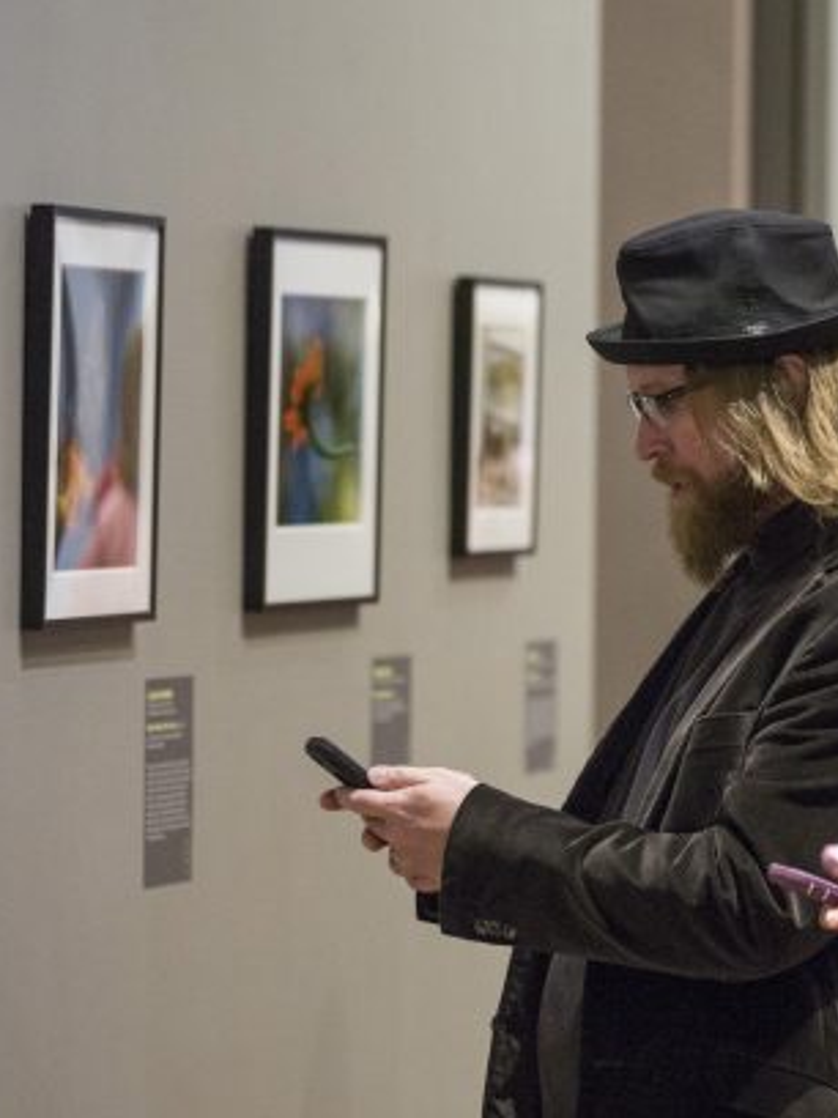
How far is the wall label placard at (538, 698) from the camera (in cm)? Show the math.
Opposite edges: (540, 639), (539, 773)
Actual size ≈ 28.1 cm
Apparent size = sqrt((540 - 539)^2 + (773 - 639)^2) = 134 px
Focal length ≈ 2730 px
Distance = focal length * actual size / apparent size = 2730 * 28.1 / 134 = 572.5 cm
